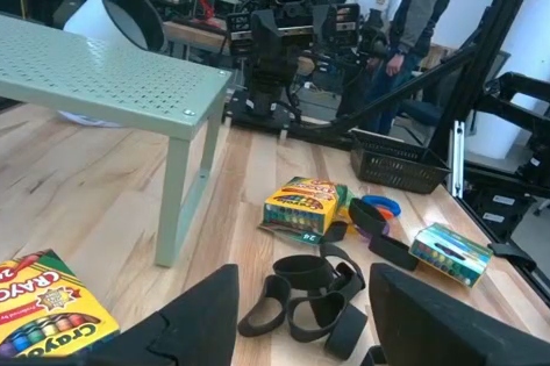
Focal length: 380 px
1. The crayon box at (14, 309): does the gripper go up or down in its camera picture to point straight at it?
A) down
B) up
A
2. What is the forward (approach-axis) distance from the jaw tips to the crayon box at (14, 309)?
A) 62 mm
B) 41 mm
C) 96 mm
C
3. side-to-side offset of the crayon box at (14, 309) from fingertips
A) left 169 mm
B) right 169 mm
A
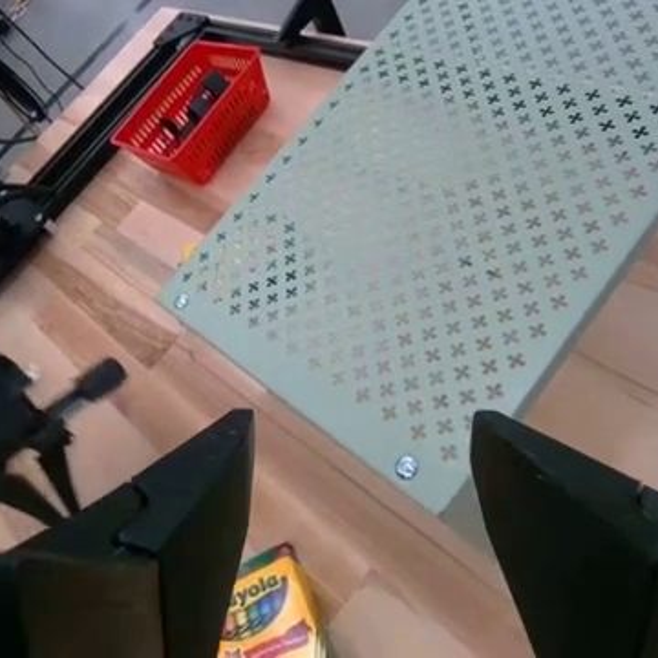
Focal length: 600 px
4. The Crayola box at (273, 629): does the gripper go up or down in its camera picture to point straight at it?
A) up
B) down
B
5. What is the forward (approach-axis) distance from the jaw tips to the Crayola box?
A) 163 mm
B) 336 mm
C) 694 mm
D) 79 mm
A
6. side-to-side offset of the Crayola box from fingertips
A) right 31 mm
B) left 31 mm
B
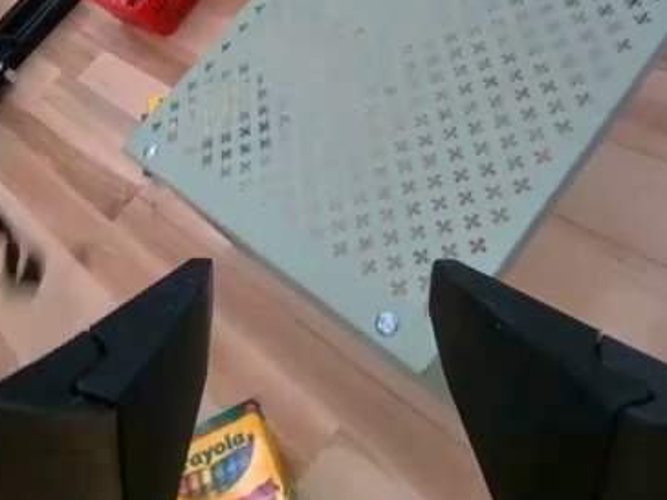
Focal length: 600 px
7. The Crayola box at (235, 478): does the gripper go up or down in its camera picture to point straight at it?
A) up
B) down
B
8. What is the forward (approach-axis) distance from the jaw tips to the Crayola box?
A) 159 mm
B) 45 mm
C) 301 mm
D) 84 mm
A
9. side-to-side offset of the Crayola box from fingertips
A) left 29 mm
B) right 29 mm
A
